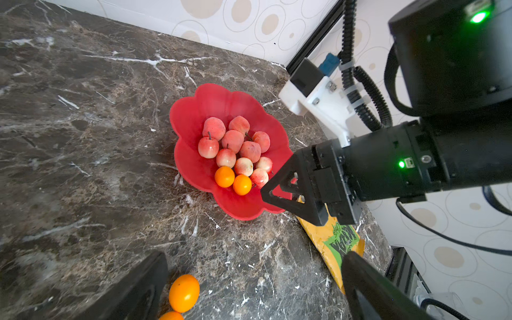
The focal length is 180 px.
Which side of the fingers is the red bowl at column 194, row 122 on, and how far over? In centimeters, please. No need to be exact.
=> Left: 10 centimeters.
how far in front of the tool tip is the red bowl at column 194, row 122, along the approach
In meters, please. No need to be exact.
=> 0.25 meters.
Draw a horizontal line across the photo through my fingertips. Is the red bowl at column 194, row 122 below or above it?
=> Above.
